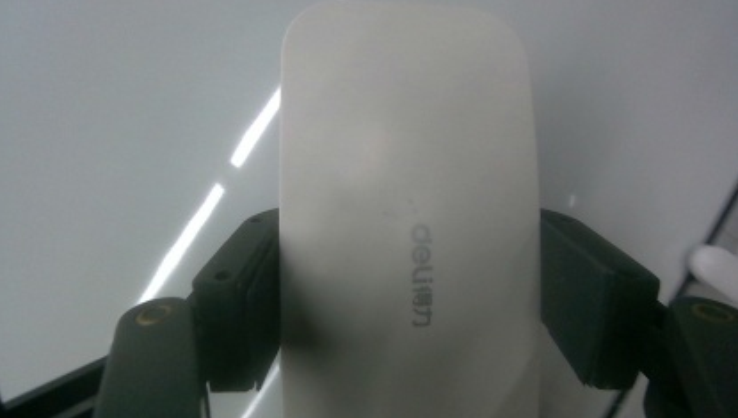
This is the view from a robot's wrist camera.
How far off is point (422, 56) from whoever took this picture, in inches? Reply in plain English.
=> Point (422, 56) lies at roughly 3.6 inches from the camera.
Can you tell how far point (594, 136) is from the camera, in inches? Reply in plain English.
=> Along the camera's viewing axis, point (594, 136) is 5.0 inches out.
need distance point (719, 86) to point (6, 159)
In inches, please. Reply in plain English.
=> As the crow flies, point (719, 86) to point (6, 159) is 12.0 inches.
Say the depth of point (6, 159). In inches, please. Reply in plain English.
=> The range from the camera to point (6, 159) is 7.3 inches.
